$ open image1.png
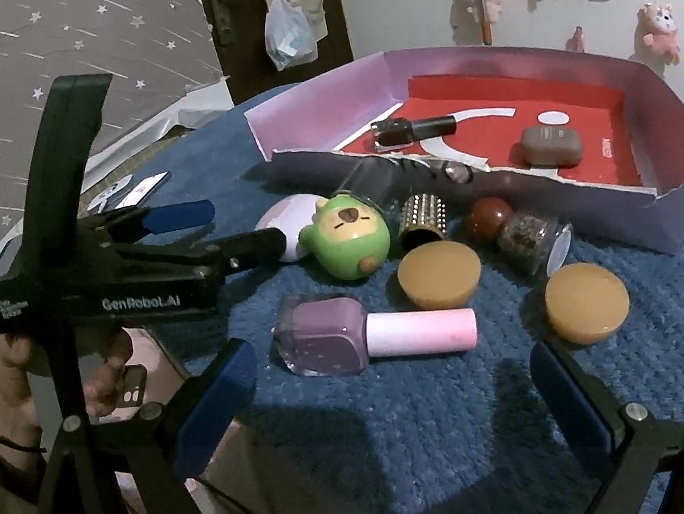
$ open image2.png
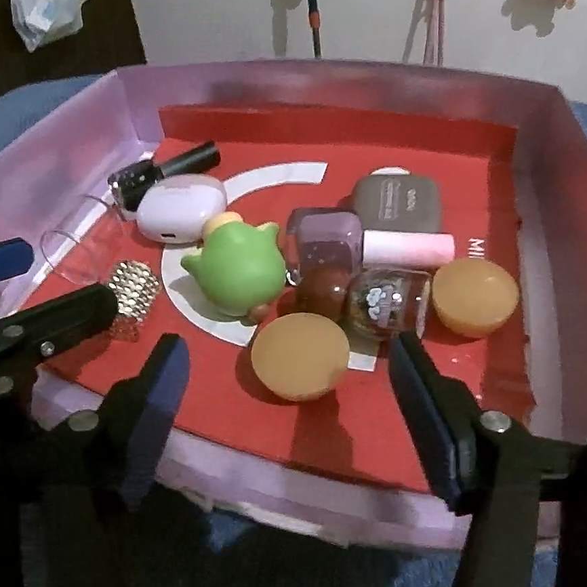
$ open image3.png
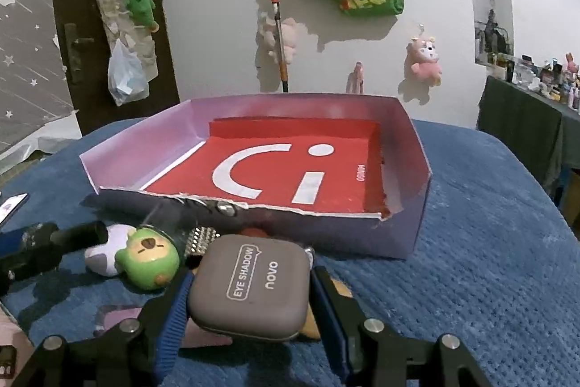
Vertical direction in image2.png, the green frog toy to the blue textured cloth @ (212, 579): down.
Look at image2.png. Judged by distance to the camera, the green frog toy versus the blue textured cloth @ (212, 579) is farther.
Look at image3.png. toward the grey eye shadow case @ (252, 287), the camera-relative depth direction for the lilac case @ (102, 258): closer
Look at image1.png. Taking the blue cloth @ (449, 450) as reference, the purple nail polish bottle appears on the left side in the photo.
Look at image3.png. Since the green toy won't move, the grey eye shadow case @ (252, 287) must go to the left in the image to meet it.
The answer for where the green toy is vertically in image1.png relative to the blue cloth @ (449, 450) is up.
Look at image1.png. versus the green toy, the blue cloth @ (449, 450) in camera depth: closer
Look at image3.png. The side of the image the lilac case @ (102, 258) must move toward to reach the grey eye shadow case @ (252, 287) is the right.
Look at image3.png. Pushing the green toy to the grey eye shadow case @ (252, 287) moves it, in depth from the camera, closer
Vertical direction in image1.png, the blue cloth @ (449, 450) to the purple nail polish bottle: up.
